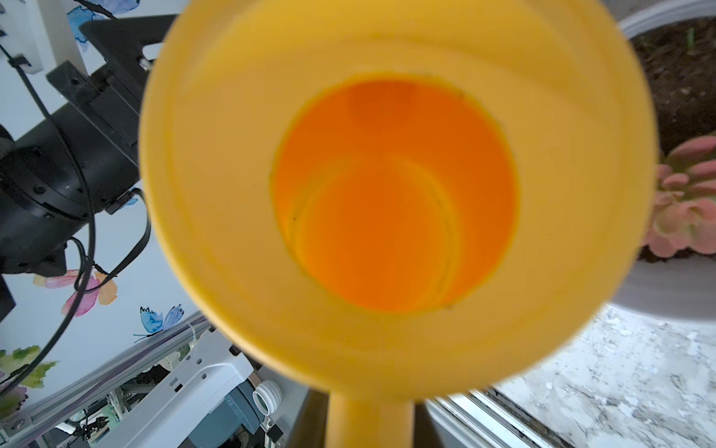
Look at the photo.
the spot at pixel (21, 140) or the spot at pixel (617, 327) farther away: The spot at pixel (617, 327)
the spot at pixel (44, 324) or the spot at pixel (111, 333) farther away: The spot at pixel (111, 333)
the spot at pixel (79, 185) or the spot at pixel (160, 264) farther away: The spot at pixel (160, 264)
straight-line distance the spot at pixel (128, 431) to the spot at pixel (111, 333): 13.0 in
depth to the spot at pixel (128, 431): 12.2 in
